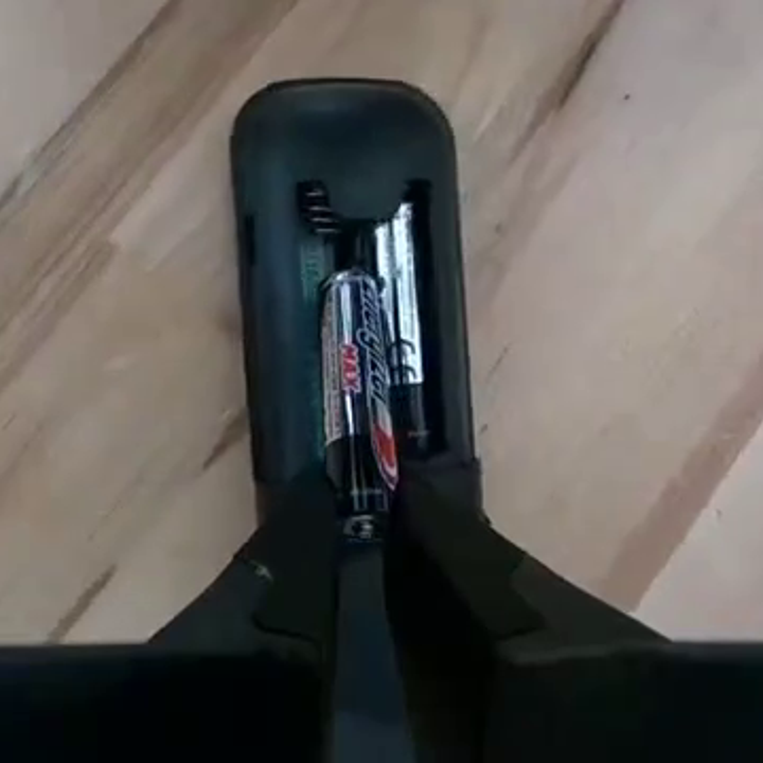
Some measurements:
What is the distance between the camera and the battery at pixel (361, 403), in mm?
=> Maybe 104 mm.
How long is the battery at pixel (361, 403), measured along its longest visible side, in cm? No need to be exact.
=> I'd put the battery at pixel (361, 403) at 4 cm.
